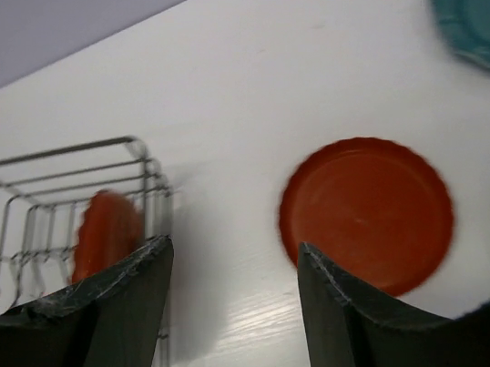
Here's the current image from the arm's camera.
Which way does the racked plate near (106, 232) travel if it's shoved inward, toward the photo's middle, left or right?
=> right
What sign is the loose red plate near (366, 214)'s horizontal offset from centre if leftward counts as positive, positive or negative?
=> negative
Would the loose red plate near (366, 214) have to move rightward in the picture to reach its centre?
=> no
